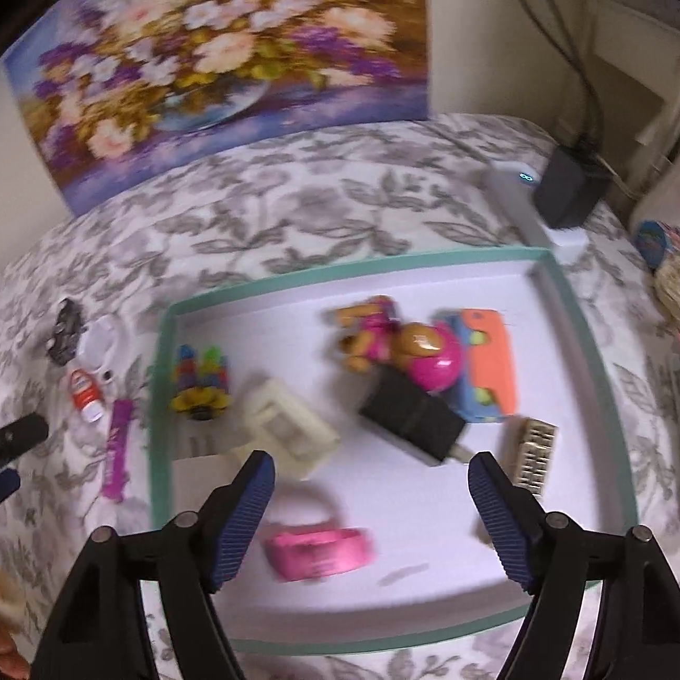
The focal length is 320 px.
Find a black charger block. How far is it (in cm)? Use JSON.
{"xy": [408, 413], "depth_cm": 15.3}
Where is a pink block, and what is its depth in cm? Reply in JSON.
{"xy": [318, 551], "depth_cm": 15.1}
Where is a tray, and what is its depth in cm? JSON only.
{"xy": [592, 376], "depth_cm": 18.0}
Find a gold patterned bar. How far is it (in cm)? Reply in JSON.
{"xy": [531, 454], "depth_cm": 16.4}
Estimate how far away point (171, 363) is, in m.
0.200
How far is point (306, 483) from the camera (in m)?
0.181
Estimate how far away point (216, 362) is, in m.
0.187
